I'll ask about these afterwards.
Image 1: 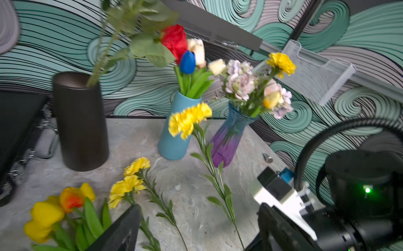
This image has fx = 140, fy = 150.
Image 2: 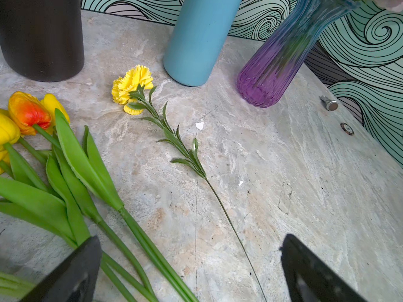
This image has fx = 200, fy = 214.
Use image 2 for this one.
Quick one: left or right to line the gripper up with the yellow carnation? left
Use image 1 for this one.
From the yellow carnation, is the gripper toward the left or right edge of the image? left
